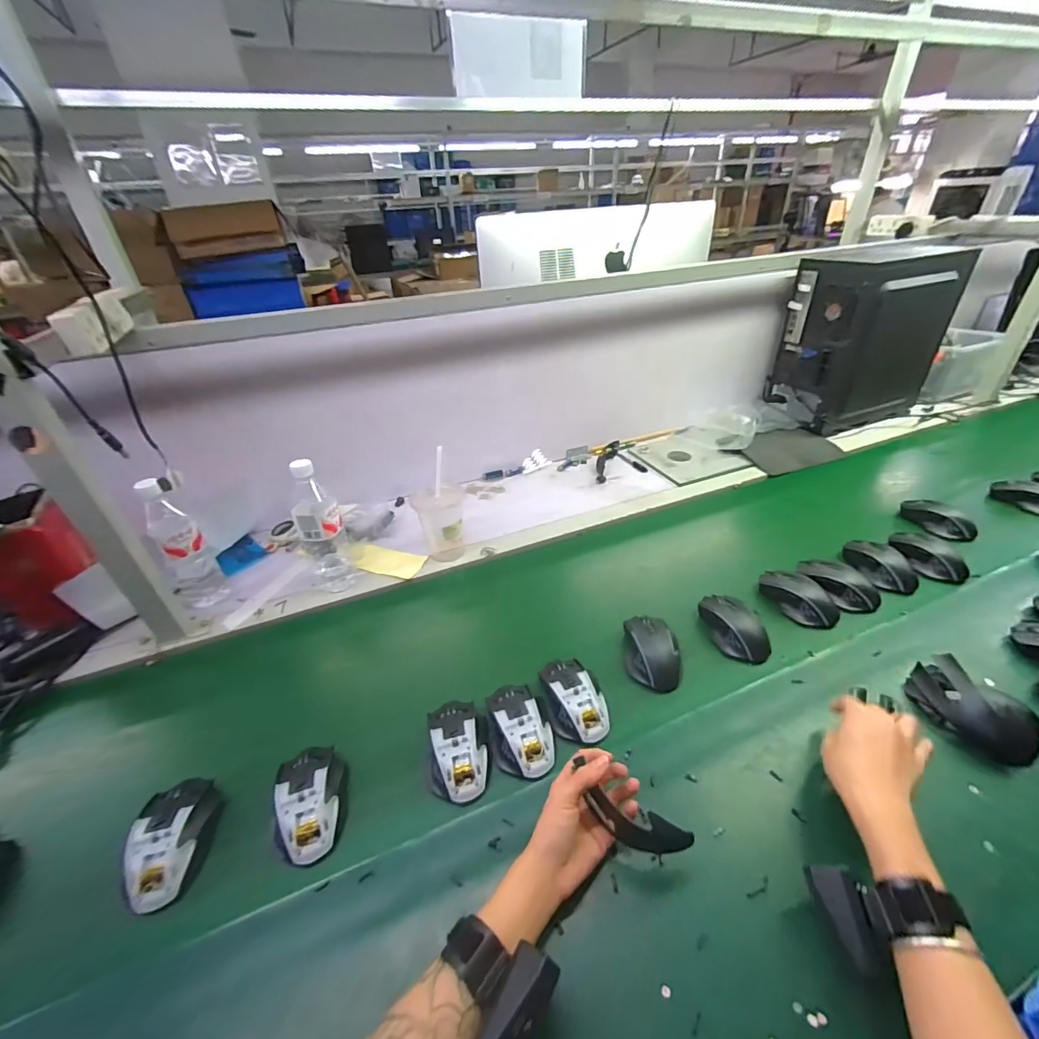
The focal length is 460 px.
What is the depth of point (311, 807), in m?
0.49
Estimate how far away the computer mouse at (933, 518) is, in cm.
87.6
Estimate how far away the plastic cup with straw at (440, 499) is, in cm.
84.4
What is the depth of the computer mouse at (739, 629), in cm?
68.5
